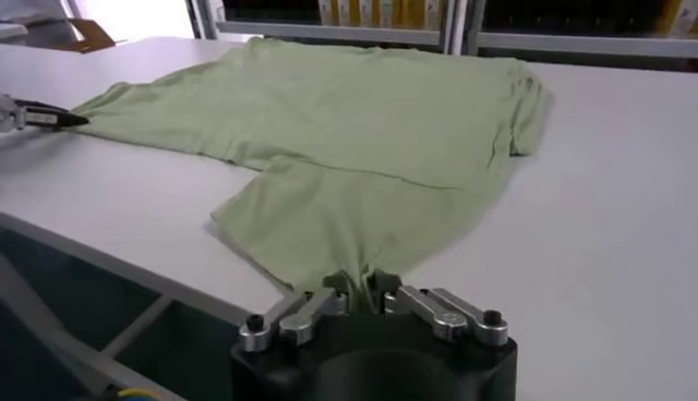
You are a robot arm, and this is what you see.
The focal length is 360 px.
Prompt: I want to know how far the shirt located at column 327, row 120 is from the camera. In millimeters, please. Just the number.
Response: 441

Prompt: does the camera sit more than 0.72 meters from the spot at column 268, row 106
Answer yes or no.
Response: No

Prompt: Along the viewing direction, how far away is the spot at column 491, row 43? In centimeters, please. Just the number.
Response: 104.6

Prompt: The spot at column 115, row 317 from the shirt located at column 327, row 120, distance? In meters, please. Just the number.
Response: 1.040

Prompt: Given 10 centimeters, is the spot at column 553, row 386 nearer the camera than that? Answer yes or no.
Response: No

